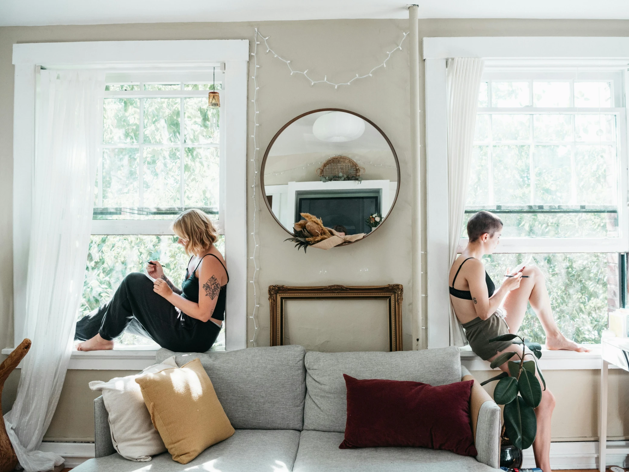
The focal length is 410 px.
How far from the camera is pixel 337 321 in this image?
8.42ft

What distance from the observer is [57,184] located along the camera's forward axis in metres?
2.66

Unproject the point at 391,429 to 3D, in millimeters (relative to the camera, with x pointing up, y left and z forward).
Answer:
(-910, -363, 1917)

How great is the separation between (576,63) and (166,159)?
277 centimetres

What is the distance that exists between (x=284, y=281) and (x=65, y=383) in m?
1.56

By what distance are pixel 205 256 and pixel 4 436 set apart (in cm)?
156

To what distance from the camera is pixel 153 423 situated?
1.92 meters

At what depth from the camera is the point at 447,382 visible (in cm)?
214

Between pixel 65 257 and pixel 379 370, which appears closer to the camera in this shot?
pixel 379 370

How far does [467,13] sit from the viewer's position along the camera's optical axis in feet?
8.29

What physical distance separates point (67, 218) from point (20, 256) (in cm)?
42

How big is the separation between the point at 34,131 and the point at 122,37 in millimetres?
833

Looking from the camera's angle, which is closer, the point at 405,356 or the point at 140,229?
the point at 405,356

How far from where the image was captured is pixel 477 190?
8.81 ft

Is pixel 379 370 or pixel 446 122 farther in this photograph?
pixel 446 122

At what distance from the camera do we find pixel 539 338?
8.68 ft

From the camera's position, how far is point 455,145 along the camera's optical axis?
101 inches

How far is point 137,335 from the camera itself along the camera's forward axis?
2767 millimetres

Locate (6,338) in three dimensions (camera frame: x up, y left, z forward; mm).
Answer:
(-661, 1988, 2732)

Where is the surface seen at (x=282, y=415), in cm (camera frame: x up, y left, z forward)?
(-96, 17, 222)

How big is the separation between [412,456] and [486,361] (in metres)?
0.88
